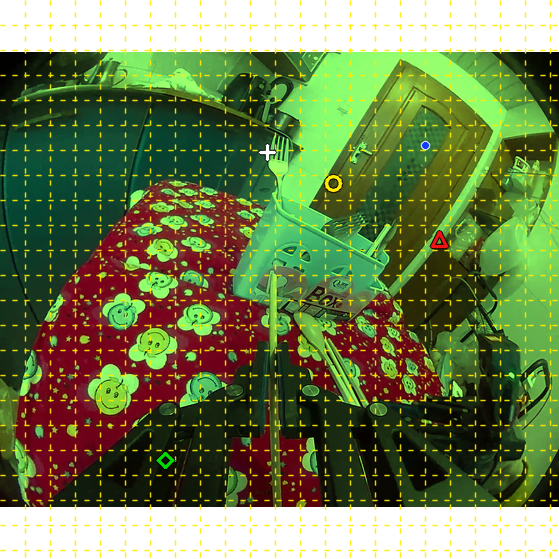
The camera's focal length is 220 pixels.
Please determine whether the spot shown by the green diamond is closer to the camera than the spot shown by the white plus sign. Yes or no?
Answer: yes
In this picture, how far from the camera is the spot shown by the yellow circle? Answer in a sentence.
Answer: The spot shown by the yellow circle sits about 132.5 centimeters away.
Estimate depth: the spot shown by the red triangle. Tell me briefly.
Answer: About 116.1 centimeters from the camera.
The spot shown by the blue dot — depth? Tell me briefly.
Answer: Depth: 93.8 centimeters.
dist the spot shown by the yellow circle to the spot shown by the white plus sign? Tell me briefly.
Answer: 55.2 centimeters
